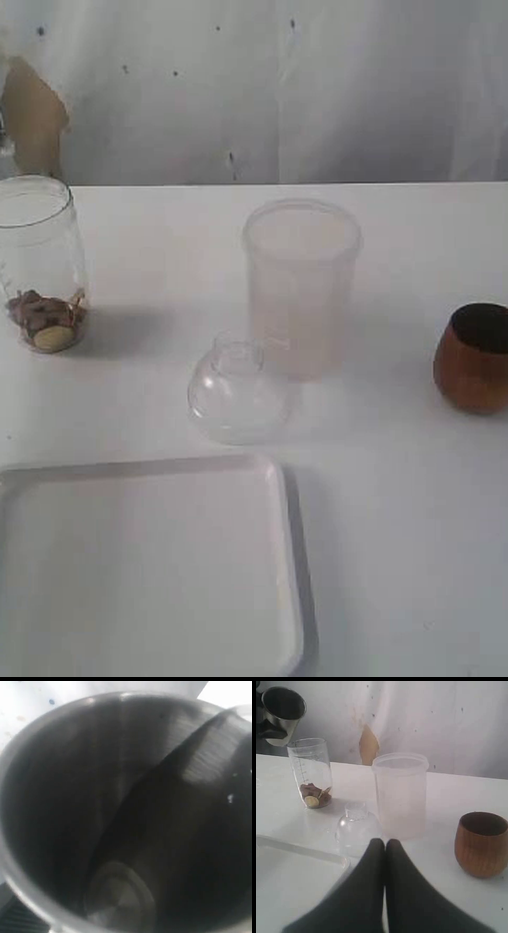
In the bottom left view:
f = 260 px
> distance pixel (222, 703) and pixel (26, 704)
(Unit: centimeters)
31.8 cm
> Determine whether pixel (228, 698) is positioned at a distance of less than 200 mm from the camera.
No
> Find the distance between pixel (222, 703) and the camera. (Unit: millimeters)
383 mm
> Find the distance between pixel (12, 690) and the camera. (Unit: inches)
16.4 in
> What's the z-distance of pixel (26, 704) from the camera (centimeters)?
43.7 cm
